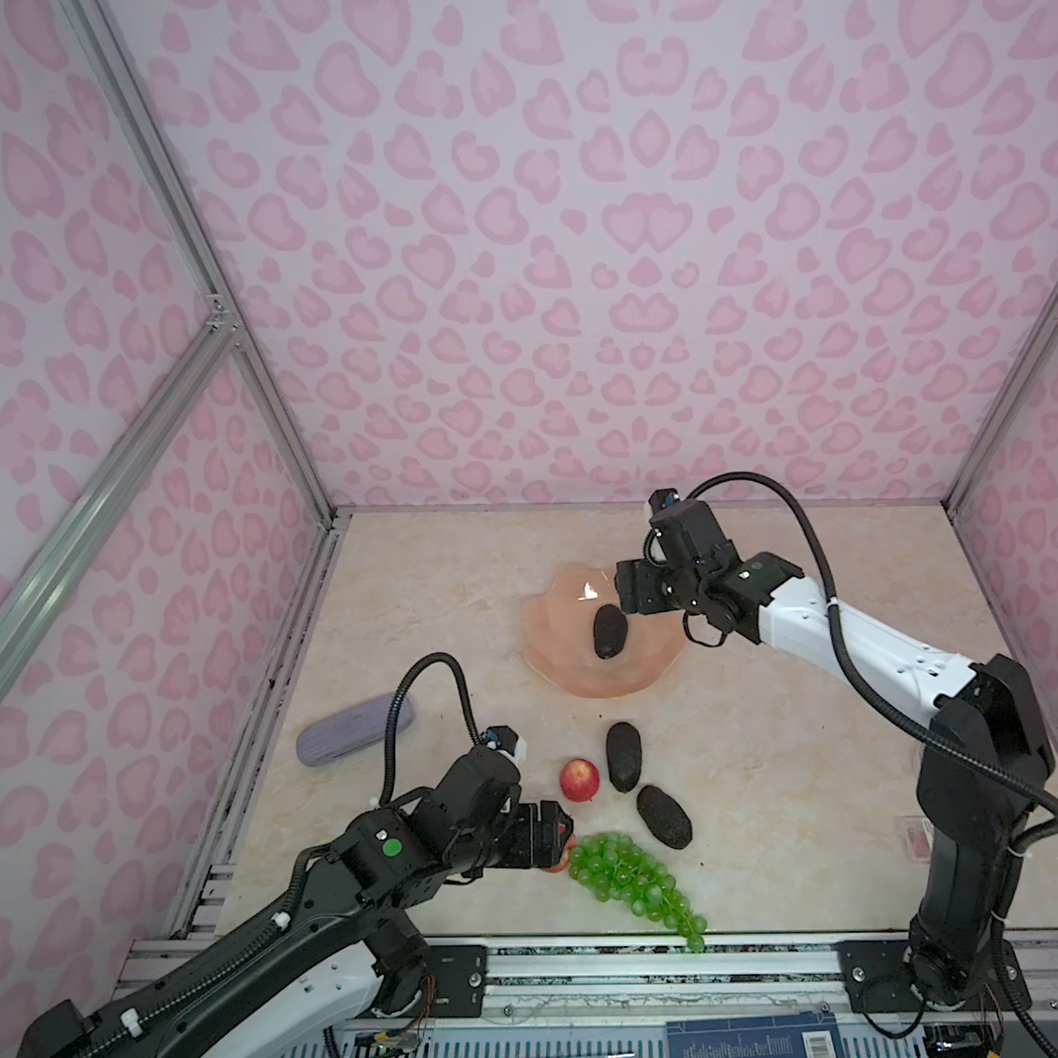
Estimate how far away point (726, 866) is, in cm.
83.1
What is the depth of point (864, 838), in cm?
85.2
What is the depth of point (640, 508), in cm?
123.0
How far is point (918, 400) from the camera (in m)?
1.102
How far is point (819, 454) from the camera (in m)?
1.191
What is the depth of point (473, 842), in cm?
64.2
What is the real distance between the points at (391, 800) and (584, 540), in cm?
64.5
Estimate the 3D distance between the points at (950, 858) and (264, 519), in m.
1.059
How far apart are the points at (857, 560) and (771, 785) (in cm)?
45.3
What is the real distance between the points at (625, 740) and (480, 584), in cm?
38.4
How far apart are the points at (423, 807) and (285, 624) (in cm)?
65.7
